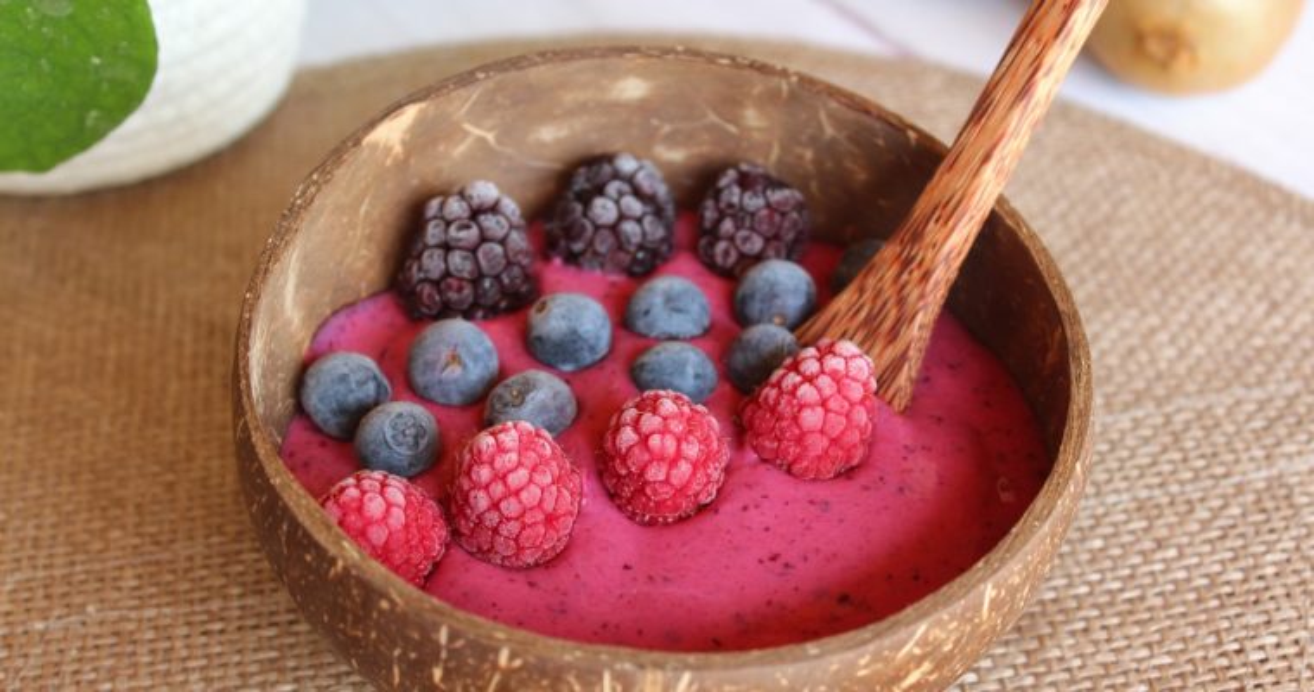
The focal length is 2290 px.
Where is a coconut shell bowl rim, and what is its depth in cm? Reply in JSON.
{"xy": [607, 656], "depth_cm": 30.3}
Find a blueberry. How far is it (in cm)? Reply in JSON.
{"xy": [343, 391], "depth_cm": 36.1}
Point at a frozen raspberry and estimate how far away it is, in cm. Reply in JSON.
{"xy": [514, 495], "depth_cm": 33.5}
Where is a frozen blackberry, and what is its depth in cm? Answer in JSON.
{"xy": [467, 256], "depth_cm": 38.0}
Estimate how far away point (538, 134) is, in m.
0.399
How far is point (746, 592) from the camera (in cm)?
33.6
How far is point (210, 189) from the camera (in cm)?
46.0
